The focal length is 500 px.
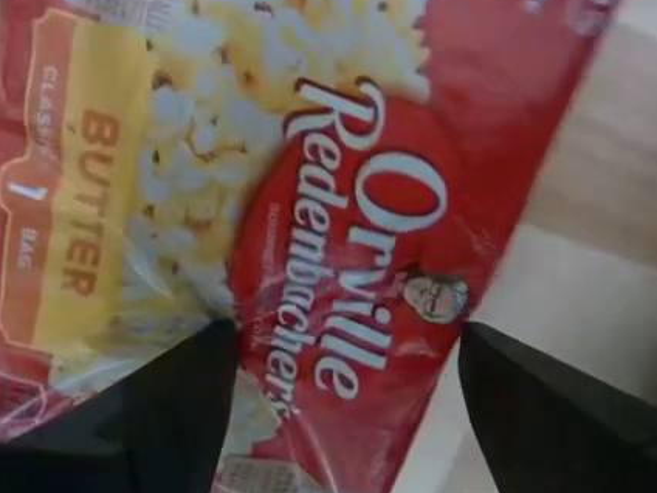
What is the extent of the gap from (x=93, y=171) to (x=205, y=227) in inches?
0.80

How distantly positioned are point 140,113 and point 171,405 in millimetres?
46

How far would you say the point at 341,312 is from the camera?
0.296 feet

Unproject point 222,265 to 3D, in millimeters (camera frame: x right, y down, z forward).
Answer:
(-19, 3, 88)

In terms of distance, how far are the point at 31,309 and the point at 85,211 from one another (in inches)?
0.81

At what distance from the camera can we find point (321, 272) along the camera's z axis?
88mm

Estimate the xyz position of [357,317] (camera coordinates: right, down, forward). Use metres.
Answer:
(0.005, 0.013, 0.090)

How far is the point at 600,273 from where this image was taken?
109 mm

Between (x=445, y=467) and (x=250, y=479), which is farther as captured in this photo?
(x=445, y=467)

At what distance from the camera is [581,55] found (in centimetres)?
8.3

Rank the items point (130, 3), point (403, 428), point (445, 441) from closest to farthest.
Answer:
1. point (130, 3)
2. point (403, 428)
3. point (445, 441)

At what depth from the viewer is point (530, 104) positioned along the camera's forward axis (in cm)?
8.4

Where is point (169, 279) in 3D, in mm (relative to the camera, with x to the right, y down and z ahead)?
(-28, 6, 87)

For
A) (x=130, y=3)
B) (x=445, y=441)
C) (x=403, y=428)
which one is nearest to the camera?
(x=130, y=3)

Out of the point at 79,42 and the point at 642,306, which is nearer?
the point at 79,42

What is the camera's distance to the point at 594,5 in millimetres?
81

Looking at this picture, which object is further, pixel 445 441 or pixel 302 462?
pixel 445 441

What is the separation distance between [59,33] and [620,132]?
10.2cm

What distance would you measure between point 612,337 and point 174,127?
0.338 feet

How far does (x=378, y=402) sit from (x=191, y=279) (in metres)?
0.04

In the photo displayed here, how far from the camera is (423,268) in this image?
0.09 m

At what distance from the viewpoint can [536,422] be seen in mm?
77

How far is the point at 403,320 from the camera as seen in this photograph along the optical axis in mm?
91
